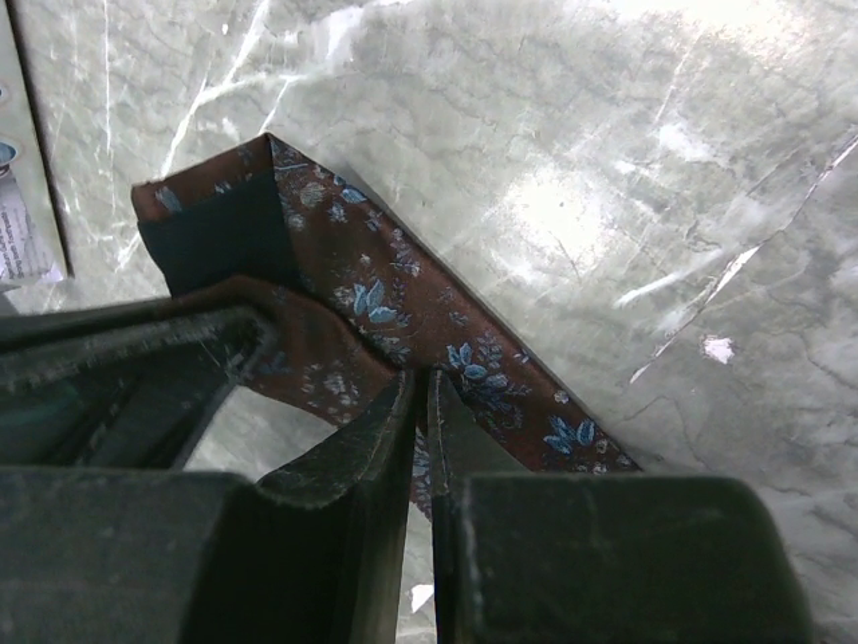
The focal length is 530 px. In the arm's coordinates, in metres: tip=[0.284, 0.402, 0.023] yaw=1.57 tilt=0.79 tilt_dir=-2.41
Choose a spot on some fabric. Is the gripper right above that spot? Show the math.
Fabric: at (365, 307)
Going straight down, the gripper lands at: (420, 384)
Error right in the picture ≈ -0.018 m
Error up in the picture ≈ 0.020 m
Picture right, in the arm's axes = (cos(yaw), sin(yaw)) = (cos(1.57), sin(1.57)) = (0.001, 1.000)
Picture up, in the arm's axes = (-sin(yaw), cos(yaw)) = (-1.000, 0.001)
Move = error right × picture right + error up × picture up = -0.018 × (0.001, 1.000) + 0.020 × (-1.000, 0.001) = (-0.020, -0.018) m
Target = tip + move = (0.284, 0.402) + (-0.020, -0.018) = (0.264, 0.384) m
Length of the move = √((-0.020)² + (-0.018)²) = 0.027 m
Lined up (within 0.02 m)? 0.027 ≥ 0.02, so no
